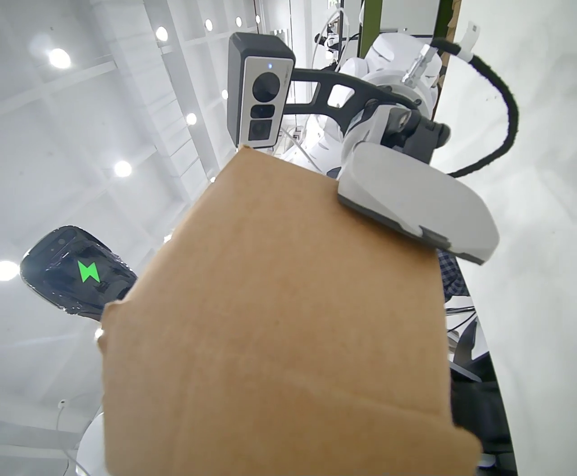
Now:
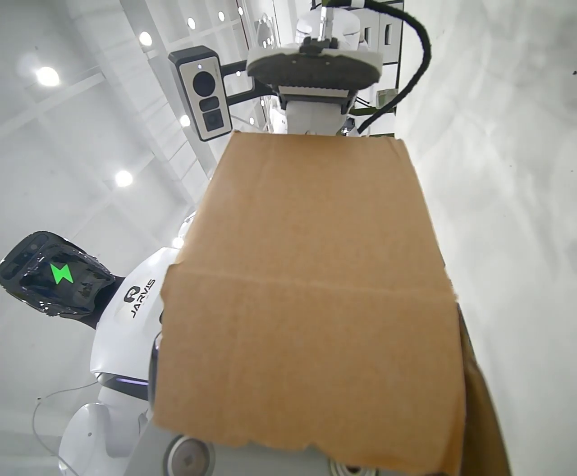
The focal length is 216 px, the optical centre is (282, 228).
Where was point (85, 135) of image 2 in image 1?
[89, 121]
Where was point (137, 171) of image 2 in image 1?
[136, 163]
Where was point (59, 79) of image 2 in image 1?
[70, 62]
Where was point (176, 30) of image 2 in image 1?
[193, 29]
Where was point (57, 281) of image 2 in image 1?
[84, 279]
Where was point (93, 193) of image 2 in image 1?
[90, 180]
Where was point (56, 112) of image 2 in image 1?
[62, 95]
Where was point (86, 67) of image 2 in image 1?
[99, 54]
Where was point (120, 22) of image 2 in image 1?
[138, 14]
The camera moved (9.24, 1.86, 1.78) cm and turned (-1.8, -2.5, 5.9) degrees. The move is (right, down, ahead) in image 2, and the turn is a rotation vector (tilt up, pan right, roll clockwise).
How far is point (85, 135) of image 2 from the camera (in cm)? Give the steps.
Match in image 1: (89, 121)
Lens distortion: too large to triangulate
Estimated depth ≈ 341.0 cm
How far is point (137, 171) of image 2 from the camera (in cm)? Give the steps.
Match in image 1: (136, 163)
Lens distortion: small
Corrected for the turn = (136, 163) rotated by (1.8, 2.5, -5.9) degrees = (142, 172)
Disparity in x = 142 − 137 = 5 px, too small to triangulate
Estimated depth ≈ 409.4 cm
